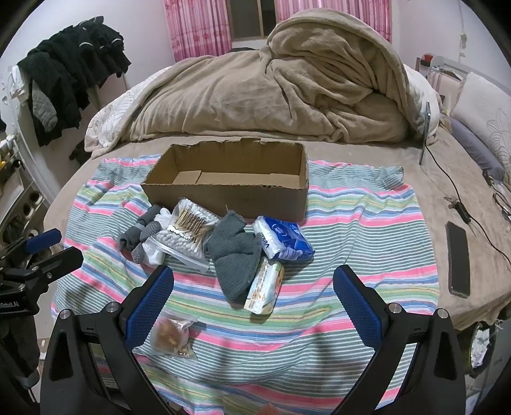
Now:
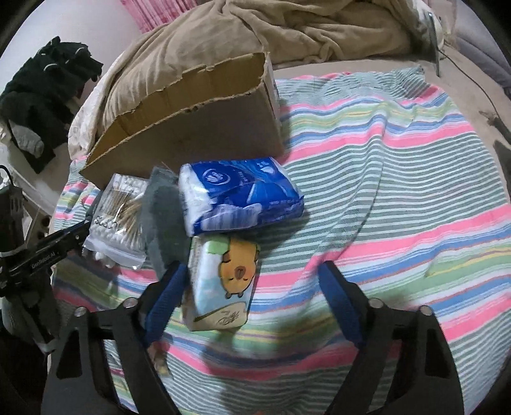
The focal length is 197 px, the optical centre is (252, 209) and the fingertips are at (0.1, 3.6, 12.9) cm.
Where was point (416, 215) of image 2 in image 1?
[370, 266]
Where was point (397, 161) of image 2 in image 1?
[366, 234]
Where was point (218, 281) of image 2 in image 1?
[274, 285]
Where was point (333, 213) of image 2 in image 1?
[326, 260]
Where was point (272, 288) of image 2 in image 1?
[290, 293]
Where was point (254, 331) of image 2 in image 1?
[279, 316]
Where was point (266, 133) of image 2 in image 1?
[299, 210]
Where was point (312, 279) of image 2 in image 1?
[316, 290]
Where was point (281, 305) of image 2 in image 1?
[296, 301]
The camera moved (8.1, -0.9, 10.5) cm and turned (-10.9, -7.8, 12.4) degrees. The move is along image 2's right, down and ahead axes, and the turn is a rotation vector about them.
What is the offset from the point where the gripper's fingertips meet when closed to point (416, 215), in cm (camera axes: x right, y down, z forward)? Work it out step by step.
In image 1: (370, 266)
Lens distortion: too large to triangulate
Depth by eye ≈ 11.4 cm
Right of the camera ≈ 12.9 cm
Down from the camera ≈ 0.5 cm
Offset = (right, down, depth) - fingertips = (12.9, 0.5, 11.4) - (0.1, 3.6, 12.9) = (12.8, -3.1, -1.5) cm
Between the fingers? no
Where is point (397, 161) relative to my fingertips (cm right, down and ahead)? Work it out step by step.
In image 1: (366, 234)
Lens distortion: too large to triangulate
Depth by eye ≈ 13.3 cm
Right of the camera ≈ 12.6 cm
Down from the camera ≈ -4.2 cm
Offset = (right, down, depth) - fingertips = (12.6, -4.2, 13.3) - (0.1, 3.6, 12.9) = (12.5, -7.8, 0.4) cm
Between the fingers? no
